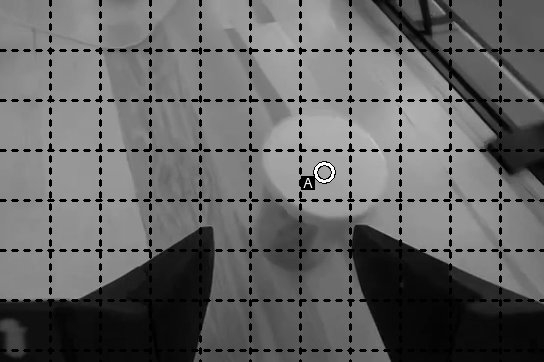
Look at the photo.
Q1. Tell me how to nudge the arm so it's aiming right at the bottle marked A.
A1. 0.6 inches right, 0.7 inches up.

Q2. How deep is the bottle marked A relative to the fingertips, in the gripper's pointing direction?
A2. About 0.7 inches.

